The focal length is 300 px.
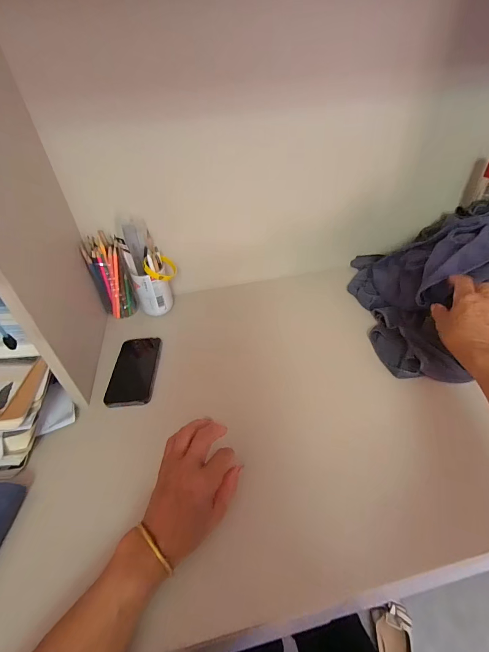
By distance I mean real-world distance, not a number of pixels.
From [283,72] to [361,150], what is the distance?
9.92 inches

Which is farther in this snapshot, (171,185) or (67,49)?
(171,185)

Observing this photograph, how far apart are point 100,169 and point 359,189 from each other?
1.953 ft

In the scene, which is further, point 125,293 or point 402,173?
point 402,173

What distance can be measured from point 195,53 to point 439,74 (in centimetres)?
50.1

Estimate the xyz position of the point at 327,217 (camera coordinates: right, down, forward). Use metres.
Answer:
(0.220, -0.289, 0.807)

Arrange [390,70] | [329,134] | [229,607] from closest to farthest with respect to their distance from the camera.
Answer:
[229,607]
[390,70]
[329,134]

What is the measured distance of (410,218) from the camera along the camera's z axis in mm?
762

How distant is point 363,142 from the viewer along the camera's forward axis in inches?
28.74

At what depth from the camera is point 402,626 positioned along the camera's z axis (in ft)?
2.530

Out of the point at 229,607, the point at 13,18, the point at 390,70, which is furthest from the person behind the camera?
the point at 390,70

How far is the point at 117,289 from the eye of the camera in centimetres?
62.1

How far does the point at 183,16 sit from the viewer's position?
59.2cm

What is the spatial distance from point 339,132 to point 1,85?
0.664 metres

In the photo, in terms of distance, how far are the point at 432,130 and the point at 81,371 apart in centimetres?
86.2

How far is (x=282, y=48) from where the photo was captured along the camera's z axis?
26.59 inches

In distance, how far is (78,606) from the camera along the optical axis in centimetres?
26.9

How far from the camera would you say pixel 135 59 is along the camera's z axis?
0.573 meters

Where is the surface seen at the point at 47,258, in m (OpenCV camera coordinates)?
(-0.320, -0.110, 0.493)

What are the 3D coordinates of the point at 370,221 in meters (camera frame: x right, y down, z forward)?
(0.325, -0.269, 0.785)

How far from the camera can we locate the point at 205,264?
0.784 metres

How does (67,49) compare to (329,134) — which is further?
(329,134)

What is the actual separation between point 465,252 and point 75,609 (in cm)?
65.3
